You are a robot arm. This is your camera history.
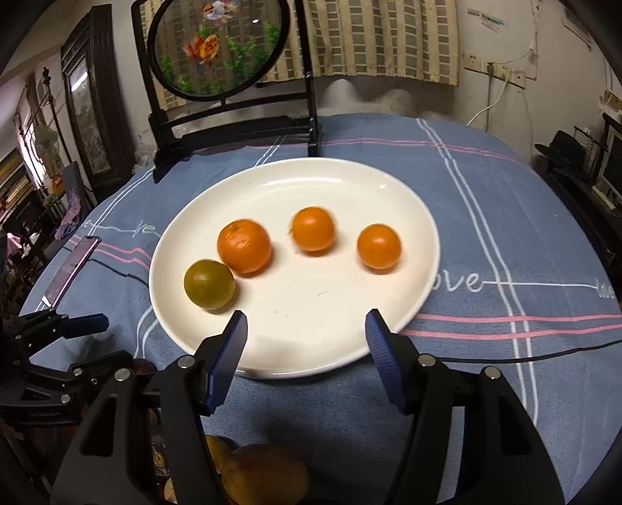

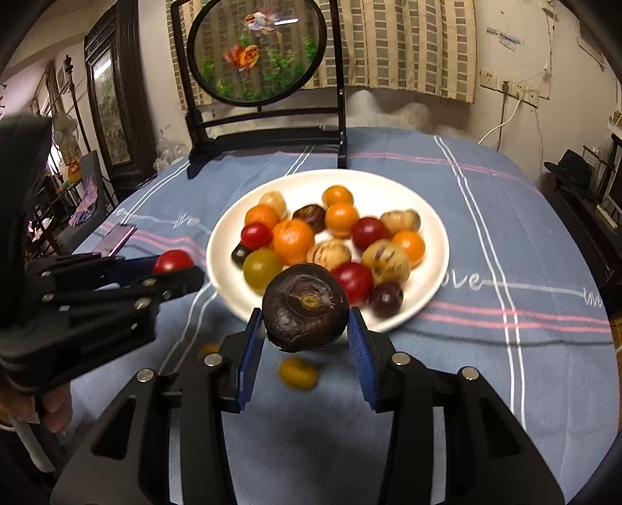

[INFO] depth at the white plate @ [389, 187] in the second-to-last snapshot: 22.9 cm
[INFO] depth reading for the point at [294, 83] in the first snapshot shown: 79.3 cm
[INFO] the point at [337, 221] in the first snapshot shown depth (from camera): 23.2 cm
